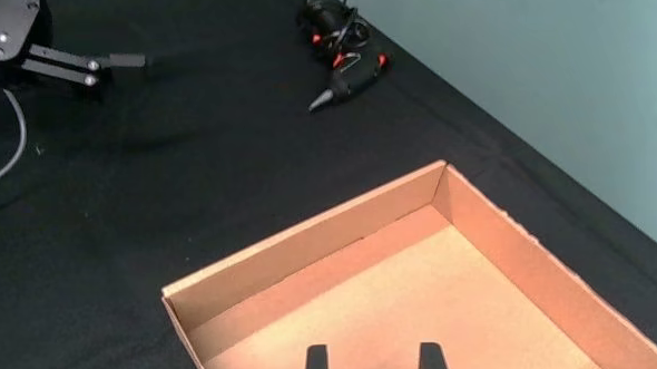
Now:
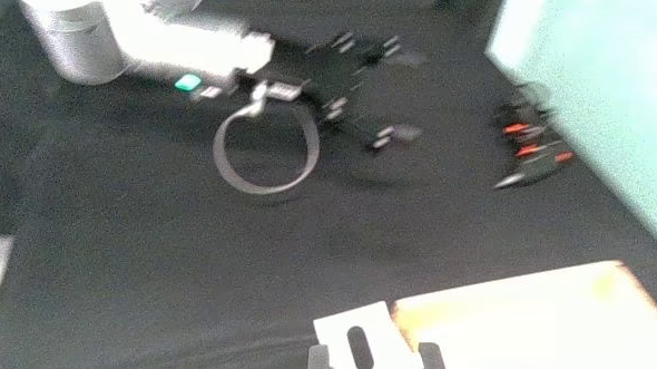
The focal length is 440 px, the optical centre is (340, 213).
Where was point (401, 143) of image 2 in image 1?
[127, 75]
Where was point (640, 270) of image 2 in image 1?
[487, 162]
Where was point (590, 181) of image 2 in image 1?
[420, 78]
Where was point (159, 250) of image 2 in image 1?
out of view
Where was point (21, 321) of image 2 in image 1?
out of view
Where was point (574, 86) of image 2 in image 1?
out of view
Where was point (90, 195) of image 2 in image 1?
out of view
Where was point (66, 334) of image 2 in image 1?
out of view
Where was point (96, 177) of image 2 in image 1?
out of view
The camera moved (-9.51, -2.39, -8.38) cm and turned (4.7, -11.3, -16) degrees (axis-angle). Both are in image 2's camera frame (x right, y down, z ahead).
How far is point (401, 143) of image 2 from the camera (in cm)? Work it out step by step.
Match in image 1: (127, 75)
Lens distortion: small
Corrected for the turn = (127, 75) rotated by (-4.7, 11.3, 16) degrees = (265, 84)
Disparity in x = 265 - 401 = -136 px
Pixels from centre = 265 - 340 = -75 px
Depth = (focal length * move right - pixels from centre * move ahead) / disparity = (440 * (-9.51) - (-75) * (-8.38)) / (-136) = (-4184.4 - 628.5) / (-136) = -4812.9 / (-136) = 35.4 cm
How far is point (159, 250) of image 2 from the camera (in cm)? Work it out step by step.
Match in image 1: out of view, so can't triangulate
Estimated depth: about 34.9 cm
